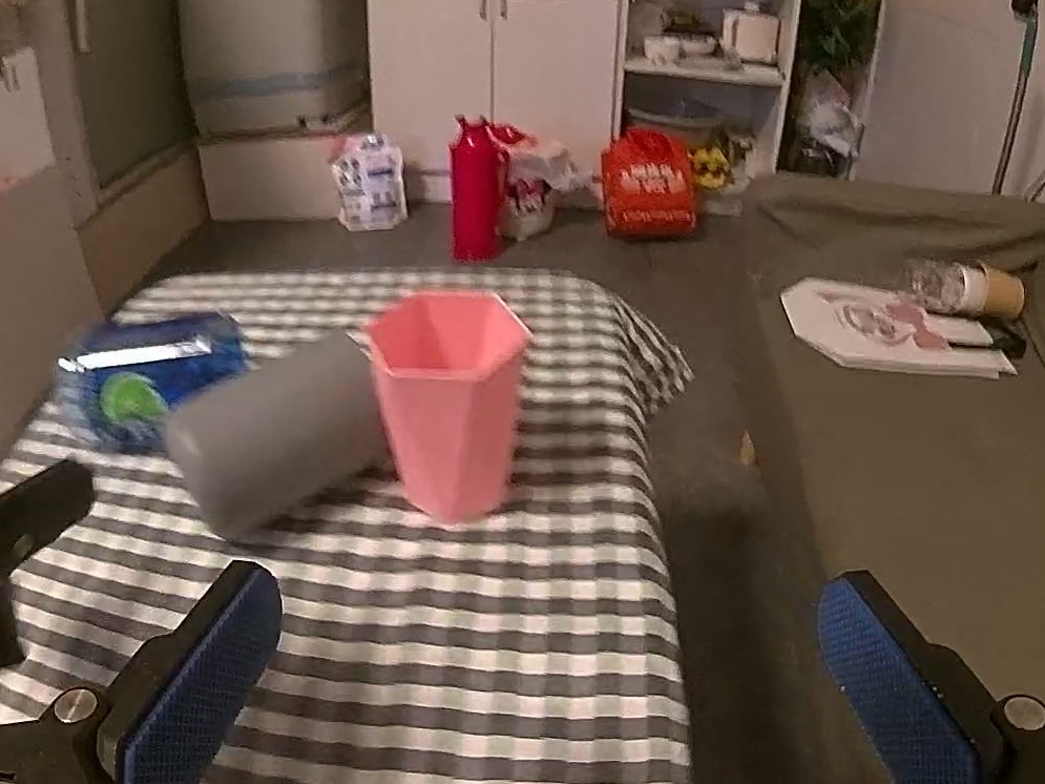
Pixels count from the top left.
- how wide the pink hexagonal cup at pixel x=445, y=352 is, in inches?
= 2.3
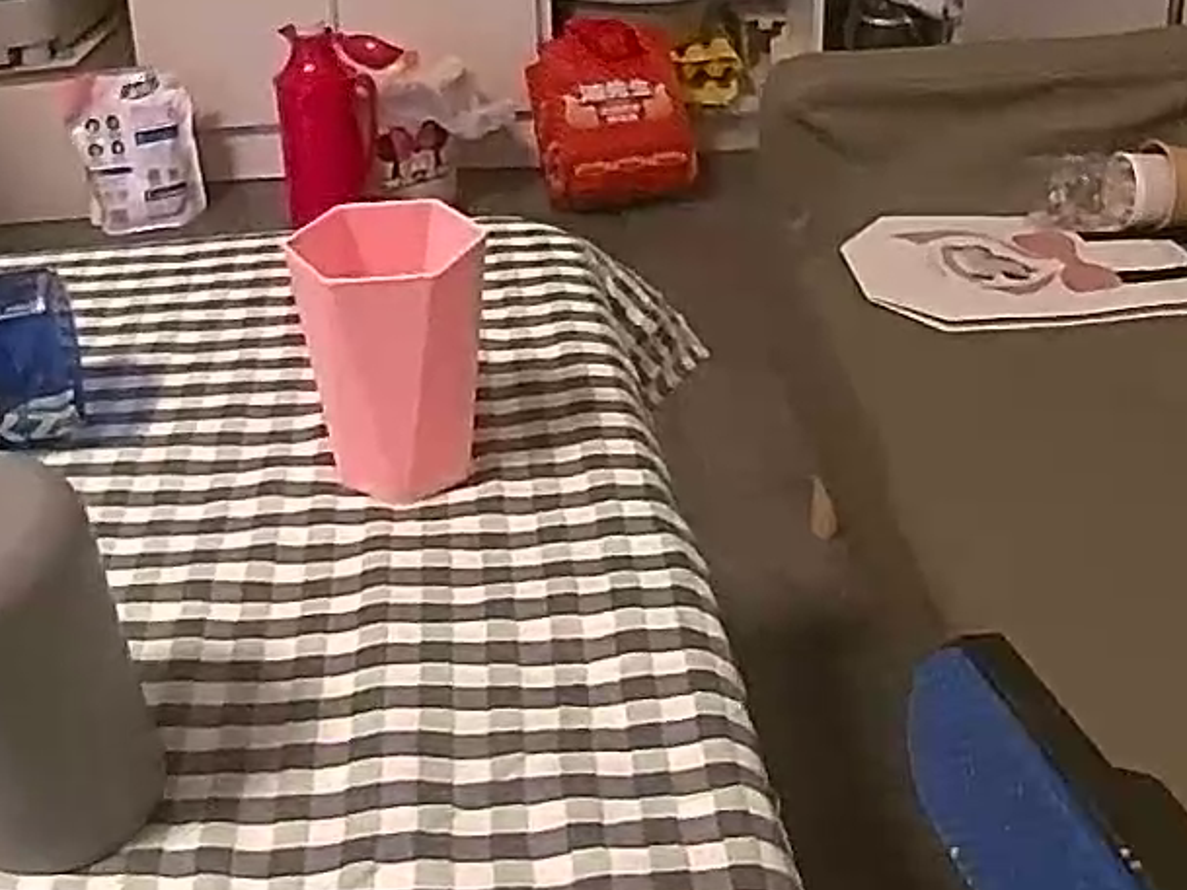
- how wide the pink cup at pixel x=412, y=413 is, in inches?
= 2.2
